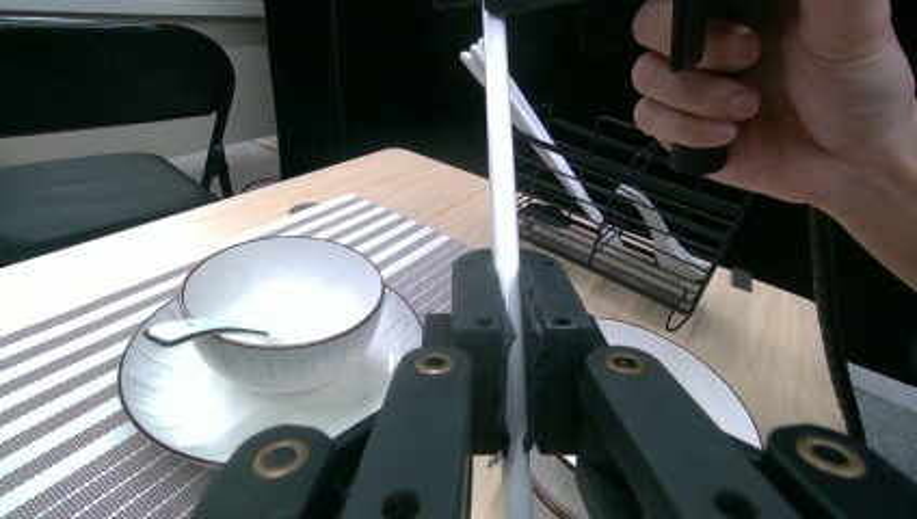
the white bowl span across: 103 mm
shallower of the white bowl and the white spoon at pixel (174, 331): the white spoon
